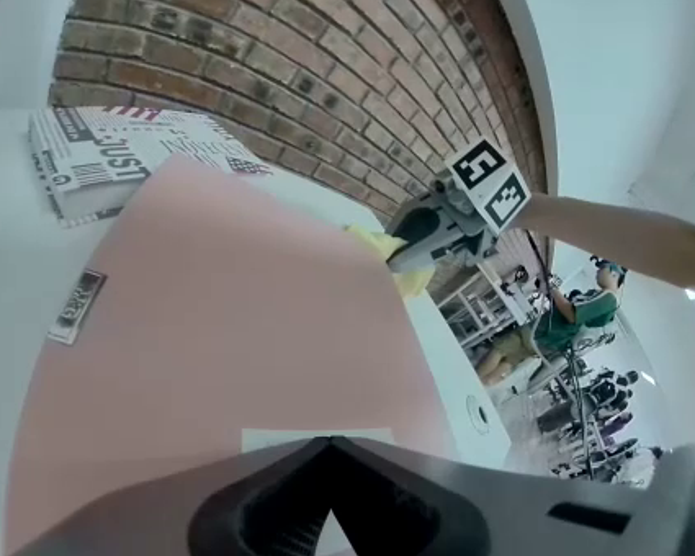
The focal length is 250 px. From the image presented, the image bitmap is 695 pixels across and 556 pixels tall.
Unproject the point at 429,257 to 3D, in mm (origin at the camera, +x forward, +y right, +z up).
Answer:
(309, 102, 27)

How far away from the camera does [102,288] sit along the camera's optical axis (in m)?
0.07

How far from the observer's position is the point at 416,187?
937mm

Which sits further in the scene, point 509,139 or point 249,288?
point 509,139

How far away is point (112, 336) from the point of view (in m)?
0.07

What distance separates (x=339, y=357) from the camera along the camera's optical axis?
144mm

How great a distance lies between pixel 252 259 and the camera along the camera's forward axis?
0.15m

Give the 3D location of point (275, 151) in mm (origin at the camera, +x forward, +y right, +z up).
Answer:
(595, -174, 325)

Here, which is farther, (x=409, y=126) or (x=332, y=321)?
(x=409, y=126)

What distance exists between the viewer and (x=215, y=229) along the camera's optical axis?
0.15 meters

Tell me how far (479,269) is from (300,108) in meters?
1.71

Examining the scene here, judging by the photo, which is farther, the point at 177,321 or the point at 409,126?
the point at 409,126

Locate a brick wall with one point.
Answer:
[264, 22]

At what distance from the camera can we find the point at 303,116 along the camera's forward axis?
559 mm

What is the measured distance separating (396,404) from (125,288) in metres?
0.16

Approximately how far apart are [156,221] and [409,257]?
0.27 metres

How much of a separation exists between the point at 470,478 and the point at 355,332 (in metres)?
0.12

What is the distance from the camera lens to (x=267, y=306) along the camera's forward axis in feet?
0.46
